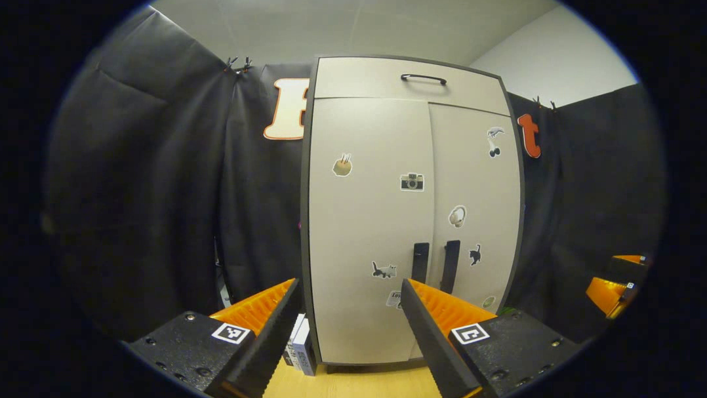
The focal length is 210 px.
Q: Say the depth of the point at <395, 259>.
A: 39.9 cm
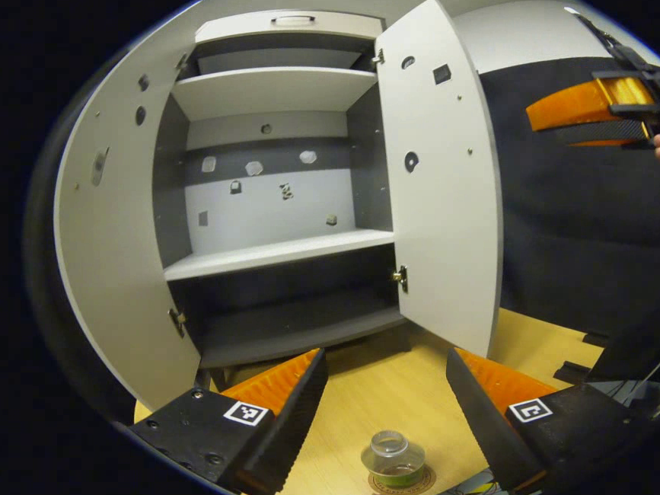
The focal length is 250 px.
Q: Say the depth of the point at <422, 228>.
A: 39.7 cm
